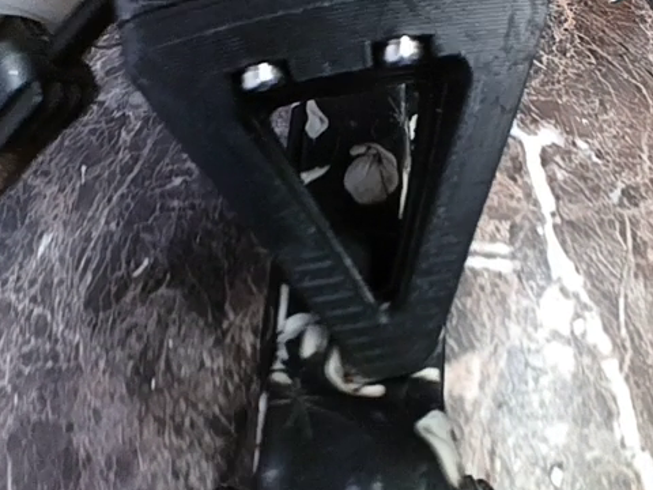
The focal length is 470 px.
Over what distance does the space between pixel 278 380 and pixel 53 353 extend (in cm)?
7.2

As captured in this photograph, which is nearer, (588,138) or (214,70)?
(214,70)

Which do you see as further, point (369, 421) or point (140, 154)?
point (140, 154)

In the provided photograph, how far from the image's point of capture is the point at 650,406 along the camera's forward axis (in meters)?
0.10

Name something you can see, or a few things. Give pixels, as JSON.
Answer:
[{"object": "tie", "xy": [328, 449]}]

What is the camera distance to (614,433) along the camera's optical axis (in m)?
0.10

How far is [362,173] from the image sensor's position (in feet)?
0.42

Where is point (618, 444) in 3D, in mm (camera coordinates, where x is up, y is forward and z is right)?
(-51, 96, 75)

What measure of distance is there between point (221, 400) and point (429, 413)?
0.175ft

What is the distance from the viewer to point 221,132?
6.8cm

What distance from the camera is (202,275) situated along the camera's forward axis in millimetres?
127

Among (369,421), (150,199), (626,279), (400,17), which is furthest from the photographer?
(150,199)

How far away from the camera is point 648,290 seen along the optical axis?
0.12 metres

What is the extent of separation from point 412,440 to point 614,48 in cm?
20.0

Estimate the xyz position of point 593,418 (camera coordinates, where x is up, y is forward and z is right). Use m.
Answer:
(-0.044, 0.100, 0.068)

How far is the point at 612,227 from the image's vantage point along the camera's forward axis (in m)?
0.13

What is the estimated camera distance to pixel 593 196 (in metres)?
0.13

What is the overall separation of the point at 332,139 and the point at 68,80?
76mm
